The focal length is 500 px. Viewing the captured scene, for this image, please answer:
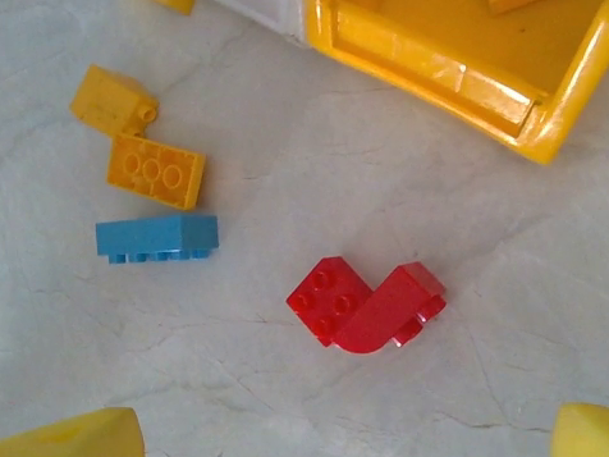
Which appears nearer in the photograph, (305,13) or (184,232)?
(305,13)

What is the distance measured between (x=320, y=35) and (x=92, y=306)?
0.777ft

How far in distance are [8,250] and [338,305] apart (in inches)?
11.07

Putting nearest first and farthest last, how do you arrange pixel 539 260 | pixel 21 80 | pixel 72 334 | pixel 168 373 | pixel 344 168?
pixel 539 260, pixel 344 168, pixel 168 373, pixel 72 334, pixel 21 80

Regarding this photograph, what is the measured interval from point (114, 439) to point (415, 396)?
0.183 metres

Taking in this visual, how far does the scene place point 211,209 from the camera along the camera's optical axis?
29.8 cm

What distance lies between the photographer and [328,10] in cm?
21.1

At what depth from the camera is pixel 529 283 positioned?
21.6cm

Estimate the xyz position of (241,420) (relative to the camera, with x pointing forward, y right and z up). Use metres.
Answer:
(0.288, -0.036, -0.110)

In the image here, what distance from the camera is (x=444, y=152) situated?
0.766 ft

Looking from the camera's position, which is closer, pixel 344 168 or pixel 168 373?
pixel 344 168

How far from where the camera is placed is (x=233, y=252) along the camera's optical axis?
0.290m

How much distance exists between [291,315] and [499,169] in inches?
5.14

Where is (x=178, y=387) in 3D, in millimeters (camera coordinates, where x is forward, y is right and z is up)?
(310, -77, -97)

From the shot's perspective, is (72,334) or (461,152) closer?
(461,152)

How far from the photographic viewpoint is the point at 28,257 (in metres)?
0.375

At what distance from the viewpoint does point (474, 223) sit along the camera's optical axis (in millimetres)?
227

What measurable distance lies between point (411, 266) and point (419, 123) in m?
0.070

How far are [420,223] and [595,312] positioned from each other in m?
0.085

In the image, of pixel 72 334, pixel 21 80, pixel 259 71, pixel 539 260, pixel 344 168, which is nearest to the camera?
pixel 539 260

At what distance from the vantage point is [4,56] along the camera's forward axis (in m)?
0.387

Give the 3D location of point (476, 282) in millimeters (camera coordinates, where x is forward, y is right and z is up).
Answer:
(226, 79, -25)

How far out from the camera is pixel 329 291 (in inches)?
9.42
